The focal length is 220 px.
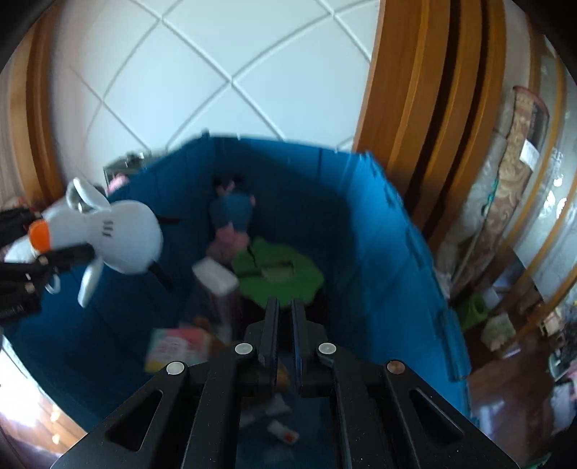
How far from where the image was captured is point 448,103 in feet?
1.494

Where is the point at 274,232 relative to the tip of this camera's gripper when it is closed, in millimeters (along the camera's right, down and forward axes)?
(-31, -69, 473)

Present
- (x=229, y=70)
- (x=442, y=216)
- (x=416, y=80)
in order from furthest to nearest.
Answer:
(x=442, y=216), (x=229, y=70), (x=416, y=80)

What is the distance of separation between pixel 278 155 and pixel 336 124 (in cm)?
35.4

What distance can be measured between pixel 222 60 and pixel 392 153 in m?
0.644

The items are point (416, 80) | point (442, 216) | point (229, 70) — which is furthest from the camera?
point (442, 216)

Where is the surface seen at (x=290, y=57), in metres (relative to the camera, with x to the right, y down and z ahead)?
(0.017, -0.602, 0.526)

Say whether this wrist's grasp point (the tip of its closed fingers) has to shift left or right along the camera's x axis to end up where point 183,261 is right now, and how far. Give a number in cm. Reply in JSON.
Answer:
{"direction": "left", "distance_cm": 20.6}

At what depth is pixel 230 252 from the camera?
0.500m

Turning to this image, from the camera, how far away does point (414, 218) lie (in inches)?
28.82

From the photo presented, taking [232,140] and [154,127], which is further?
[154,127]

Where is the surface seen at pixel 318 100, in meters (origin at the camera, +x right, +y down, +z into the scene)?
(0.111, -0.487, 0.627)

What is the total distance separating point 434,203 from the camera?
67.4 cm

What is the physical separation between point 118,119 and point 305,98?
762 millimetres

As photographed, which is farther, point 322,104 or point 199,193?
point 322,104

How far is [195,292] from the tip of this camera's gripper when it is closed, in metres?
0.372

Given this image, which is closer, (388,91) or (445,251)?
(388,91)

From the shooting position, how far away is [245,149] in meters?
0.480

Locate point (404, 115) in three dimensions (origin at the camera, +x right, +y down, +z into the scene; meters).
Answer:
(0.365, -0.396, 0.527)

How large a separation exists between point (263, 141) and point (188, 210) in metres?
0.228

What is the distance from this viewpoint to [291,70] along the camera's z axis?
0.559 m

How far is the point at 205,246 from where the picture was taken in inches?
19.97

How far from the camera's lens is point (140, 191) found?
269mm

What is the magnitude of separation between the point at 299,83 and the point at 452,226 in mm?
827

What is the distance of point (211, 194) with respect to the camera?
50.9 cm

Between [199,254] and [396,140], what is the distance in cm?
66.3

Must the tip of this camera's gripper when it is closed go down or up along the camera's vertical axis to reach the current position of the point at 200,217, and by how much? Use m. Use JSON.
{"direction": "up", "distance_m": 0.099}
